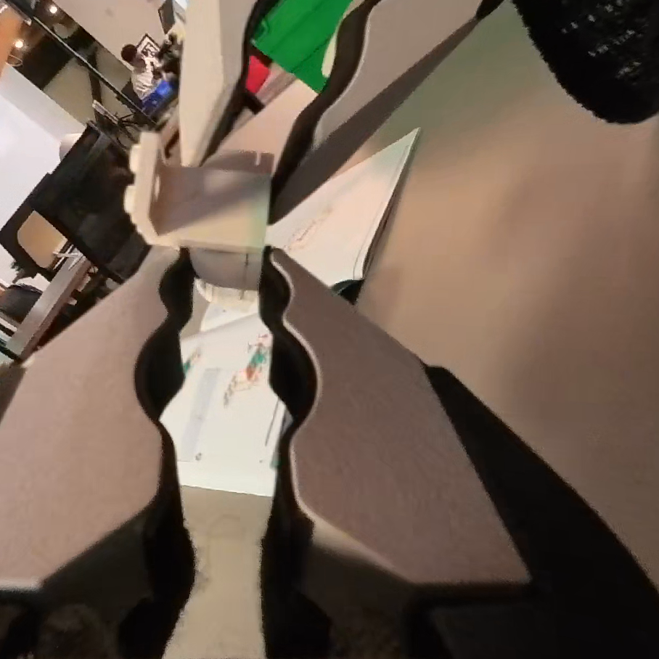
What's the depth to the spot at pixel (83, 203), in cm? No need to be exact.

208 cm

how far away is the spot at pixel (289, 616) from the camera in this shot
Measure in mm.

210 mm

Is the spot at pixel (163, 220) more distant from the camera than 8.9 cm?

Yes

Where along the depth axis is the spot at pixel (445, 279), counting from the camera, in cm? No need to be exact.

27 cm

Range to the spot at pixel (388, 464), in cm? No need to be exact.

8 cm

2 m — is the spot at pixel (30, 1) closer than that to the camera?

No

